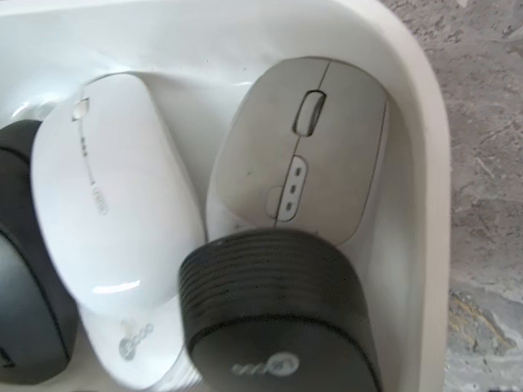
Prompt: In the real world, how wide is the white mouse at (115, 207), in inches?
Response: Best guess: 2 in.

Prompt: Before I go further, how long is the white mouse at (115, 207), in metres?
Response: Maybe 0.12 m.

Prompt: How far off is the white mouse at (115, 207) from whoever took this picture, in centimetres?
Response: About 16 cm from the camera.

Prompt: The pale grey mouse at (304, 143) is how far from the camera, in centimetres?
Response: 15 cm from the camera.

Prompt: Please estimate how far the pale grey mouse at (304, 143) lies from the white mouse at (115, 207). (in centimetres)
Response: It's about 7 cm.

